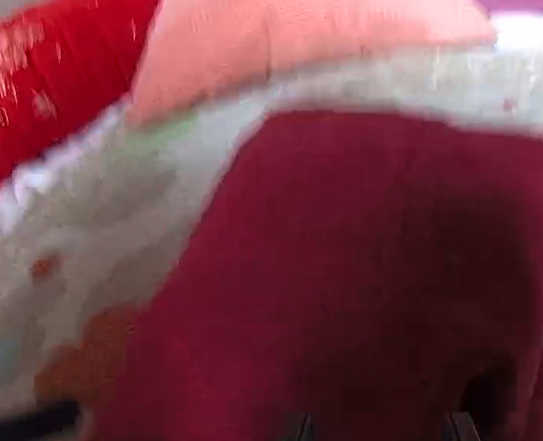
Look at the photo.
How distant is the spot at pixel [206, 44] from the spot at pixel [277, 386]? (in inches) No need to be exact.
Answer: Approximately 17 in.
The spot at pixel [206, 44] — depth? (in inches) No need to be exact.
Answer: About 20 in from the camera.
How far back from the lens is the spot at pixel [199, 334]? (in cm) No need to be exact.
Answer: Around 19 cm.
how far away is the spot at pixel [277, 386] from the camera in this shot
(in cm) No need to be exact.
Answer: Looks like 16 cm.
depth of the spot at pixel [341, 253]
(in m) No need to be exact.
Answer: Maybe 0.18 m.
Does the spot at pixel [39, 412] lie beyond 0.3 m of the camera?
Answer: nope
